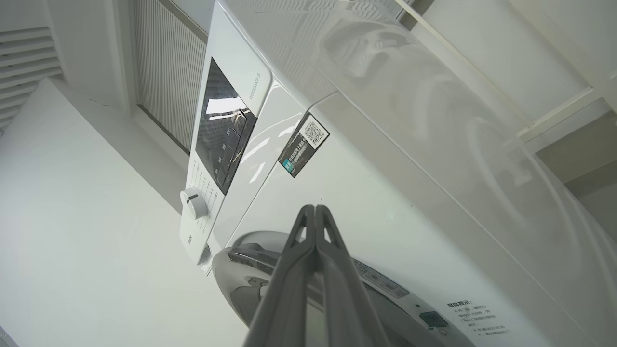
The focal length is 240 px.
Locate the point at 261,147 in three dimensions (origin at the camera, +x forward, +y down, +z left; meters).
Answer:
(0.233, -0.023, 0.044)

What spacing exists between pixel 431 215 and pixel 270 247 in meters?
0.19

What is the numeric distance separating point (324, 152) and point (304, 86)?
5.3 cm

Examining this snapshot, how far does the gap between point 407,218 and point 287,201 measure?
118mm

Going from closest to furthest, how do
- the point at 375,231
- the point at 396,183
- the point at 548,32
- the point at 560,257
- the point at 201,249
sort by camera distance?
the point at 396,183, the point at 375,231, the point at 560,257, the point at 201,249, the point at 548,32

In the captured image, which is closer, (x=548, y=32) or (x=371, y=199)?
(x=371, y=199)

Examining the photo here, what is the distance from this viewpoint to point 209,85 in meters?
0.26

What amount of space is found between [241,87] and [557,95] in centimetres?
98.9

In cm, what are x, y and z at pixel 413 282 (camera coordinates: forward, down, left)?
(20.1, 9.4, -9.0)

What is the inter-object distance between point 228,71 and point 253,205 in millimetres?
150

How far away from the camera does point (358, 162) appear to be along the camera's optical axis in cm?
17.0

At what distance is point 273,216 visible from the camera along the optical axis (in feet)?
0.90

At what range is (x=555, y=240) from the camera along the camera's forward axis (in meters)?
0.25

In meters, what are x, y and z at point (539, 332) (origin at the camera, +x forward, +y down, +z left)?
(0.163, 0.118, -0.170)

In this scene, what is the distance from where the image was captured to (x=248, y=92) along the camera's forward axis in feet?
0.70

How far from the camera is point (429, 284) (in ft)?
0.62

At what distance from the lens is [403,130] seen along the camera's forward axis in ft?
0.69

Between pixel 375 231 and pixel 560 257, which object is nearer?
pixel 375 231

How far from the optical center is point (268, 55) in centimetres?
18.5

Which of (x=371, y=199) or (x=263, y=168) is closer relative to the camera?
(x=371, y=199)

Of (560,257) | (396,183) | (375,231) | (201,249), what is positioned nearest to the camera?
(396,183)

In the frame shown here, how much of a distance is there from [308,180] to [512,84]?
2.972 feet

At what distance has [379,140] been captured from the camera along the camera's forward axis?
7.30 inches
